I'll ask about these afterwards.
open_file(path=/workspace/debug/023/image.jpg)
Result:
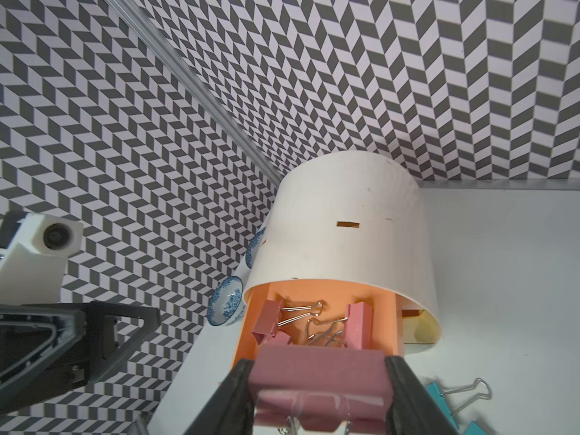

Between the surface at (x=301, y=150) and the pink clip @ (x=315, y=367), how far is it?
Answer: 24.3 inches
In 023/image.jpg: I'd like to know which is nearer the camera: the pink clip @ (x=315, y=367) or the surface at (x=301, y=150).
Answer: The pink clip @ (x=315, y=367)
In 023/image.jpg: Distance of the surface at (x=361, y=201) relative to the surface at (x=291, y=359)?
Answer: 7.6 inches
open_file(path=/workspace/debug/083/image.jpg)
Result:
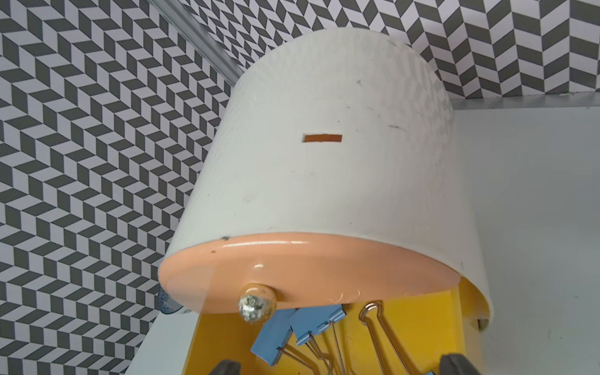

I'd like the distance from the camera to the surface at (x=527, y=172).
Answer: 12.8 inches
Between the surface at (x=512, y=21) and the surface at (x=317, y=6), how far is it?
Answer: 9.7 inches
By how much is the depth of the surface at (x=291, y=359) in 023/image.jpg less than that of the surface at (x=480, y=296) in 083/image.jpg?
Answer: 3.3 inches
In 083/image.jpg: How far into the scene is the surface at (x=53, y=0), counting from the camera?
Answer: 19.9 inches
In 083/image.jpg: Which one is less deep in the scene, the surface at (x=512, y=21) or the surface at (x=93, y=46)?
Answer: The surface at (x=512, y=21)
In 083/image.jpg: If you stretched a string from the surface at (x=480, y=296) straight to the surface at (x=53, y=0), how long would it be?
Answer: 26.6 inches
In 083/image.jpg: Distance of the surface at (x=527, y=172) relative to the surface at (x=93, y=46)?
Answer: 26.3 inches
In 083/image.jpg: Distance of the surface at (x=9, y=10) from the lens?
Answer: 18.7 inches
